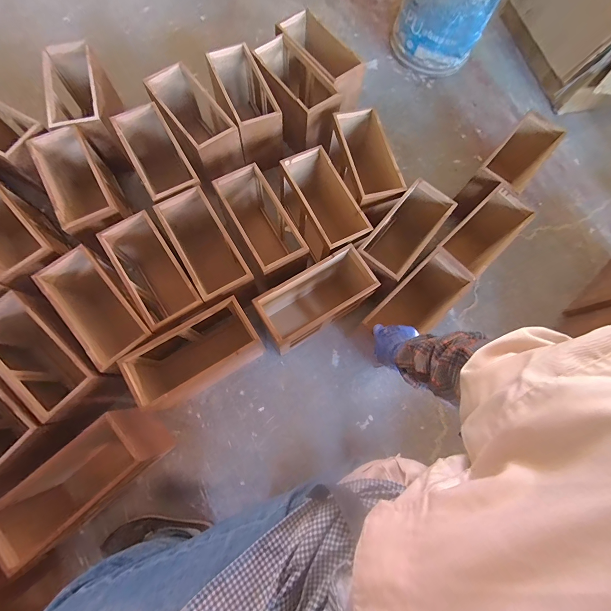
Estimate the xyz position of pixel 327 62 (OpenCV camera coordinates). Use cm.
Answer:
(7.0, -76.3, 96.1)

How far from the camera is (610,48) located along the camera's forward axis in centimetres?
88.3

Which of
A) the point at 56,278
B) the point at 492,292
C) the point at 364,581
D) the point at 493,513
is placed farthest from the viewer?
the point at 492,292

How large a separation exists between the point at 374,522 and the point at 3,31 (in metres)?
1.960

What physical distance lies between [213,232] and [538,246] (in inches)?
39.88

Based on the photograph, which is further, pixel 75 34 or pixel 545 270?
pixel 75 34

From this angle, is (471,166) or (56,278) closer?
(56,278)

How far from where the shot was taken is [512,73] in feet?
3.863

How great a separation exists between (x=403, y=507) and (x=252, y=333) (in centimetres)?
50.7

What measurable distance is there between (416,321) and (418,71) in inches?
37.81

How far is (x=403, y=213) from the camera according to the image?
93.7cm

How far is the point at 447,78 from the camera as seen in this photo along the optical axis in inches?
44.80

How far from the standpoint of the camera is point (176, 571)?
369 millimetres

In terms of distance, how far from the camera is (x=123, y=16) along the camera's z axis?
1260mm

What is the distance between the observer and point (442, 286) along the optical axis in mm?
785

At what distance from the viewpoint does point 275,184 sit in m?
1.035

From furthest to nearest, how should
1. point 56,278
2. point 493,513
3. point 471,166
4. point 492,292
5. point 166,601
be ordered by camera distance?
point 471,166
point 492,292
point 56,278
point 166,601
point 493,513

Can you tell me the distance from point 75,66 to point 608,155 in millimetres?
1703

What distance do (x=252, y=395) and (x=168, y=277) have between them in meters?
0.434

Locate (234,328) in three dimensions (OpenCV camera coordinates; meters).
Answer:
(-0.213, 0.069, 0.926)

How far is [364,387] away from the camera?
877 millimetres

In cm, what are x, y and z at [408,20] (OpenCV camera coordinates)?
(35.1, -97.3, 104.6)

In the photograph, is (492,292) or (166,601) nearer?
(166,601)
